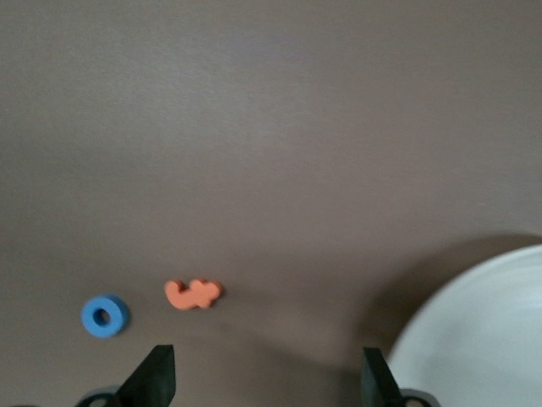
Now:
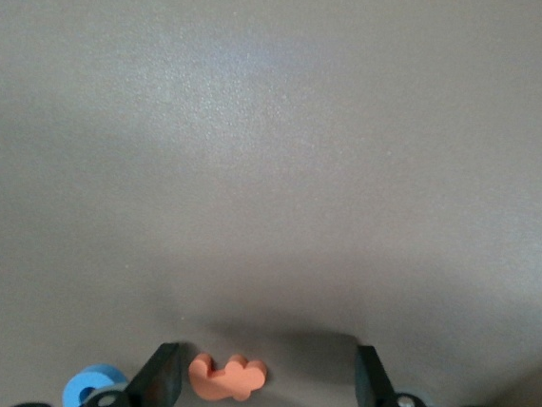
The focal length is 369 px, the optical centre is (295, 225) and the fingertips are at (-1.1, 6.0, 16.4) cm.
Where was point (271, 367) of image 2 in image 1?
[225, 283]
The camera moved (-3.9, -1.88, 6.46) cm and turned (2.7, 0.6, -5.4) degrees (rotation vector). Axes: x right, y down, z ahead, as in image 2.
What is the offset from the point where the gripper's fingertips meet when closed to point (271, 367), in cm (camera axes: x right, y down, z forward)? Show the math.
Match in image 1: (225, 283)
Lens distortion: small
Without the rotation = (225, 283) rotated by (-2.7, -0.6, 5.4) degrees = (214, 294)
Disparity in y = 294 - 367 = -73 px
Pixels from centre = 294 - 225 = 69 px
Depth = (focal length * move down - pixels from centre * move ahead) / disparity = (369 * (-1.88) - 69 * 6.46) / (-73) = (-693.72 - 445.74) / (-73) = -1139.46 / (-73) = 15.6 cm
Right of the camera = (x - centre x) * depth / focal length = (271 - 295) * 15.6 / 369 = -1.0 cm
Down from the camera = (y - centre y) * depth / focal length = (367 - 225) * 15.6 / 369 = 6.0 cm
From the fingertips = (right, down, depth) - fingertips = (-1.0, 6.0, 15.6) - (-1.1, 6.0, 16.4) = (0.1, 0.0, -0.8) cm
Between the fingers? yes
